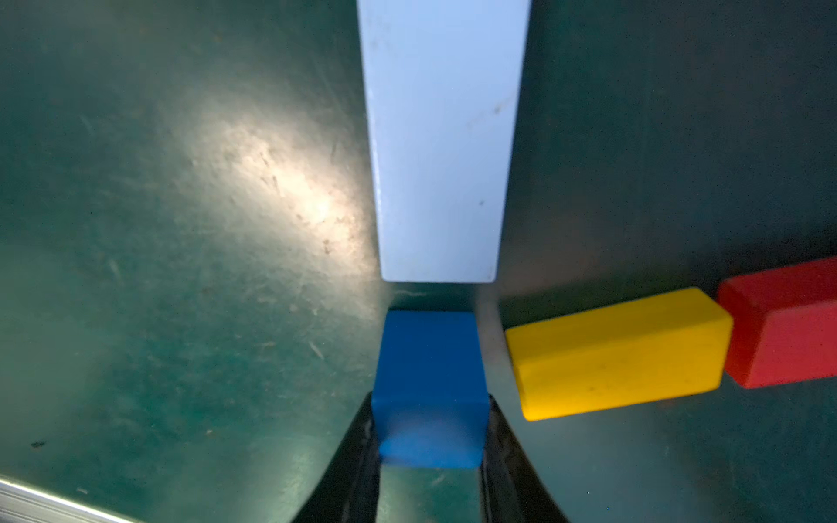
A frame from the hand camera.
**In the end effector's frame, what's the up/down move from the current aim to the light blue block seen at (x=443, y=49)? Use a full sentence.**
In the wrist view, the vertical jog that puts the tool tip in line with the light blue block seen at (x=443, y=49) is 9.5 cm up.

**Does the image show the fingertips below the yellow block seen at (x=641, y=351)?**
Yes.

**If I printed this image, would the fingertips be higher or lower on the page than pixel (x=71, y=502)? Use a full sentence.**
In the image, the fingertips appear higher than pixel (x=71, y=502).

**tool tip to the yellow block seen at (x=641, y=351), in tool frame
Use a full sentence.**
Your fingertips get to the yellow block seen at (x=641, y=351) if you move the hand 6.0 cm to the right, 2.7 cm up and 0.2 cm forward.

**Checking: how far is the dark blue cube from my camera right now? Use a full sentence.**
Relative to the camera, the dark blue cube sits at a depth of 7.4 cm.

